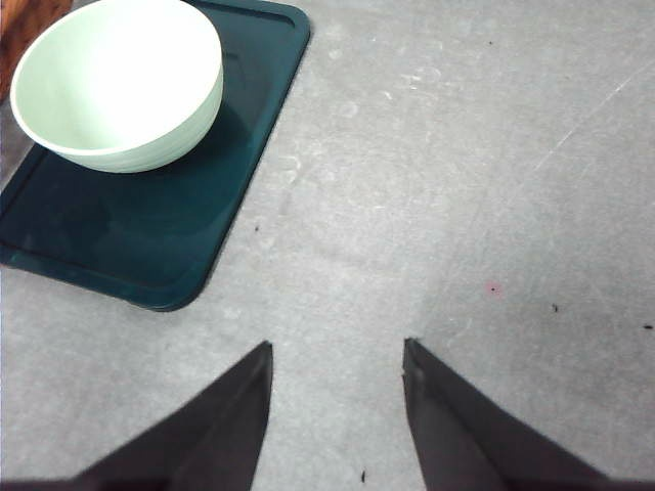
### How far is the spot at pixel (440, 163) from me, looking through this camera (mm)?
328 millimetres.

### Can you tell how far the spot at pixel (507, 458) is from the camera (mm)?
71 millimetres.

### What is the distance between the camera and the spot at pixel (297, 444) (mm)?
259 millimetres.

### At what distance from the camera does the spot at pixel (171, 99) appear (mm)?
347 millimetres.

